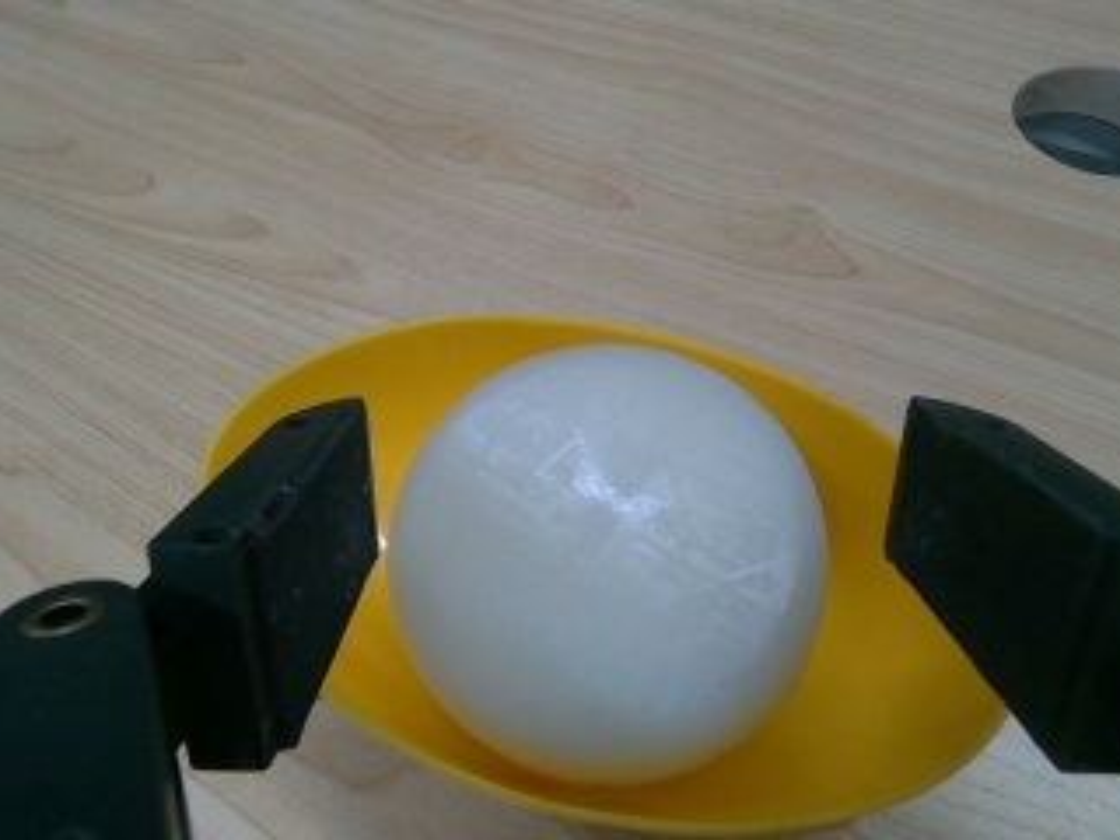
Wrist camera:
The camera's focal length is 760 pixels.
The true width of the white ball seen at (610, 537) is 6.0cm.
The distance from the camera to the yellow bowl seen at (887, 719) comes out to 10.0cm.
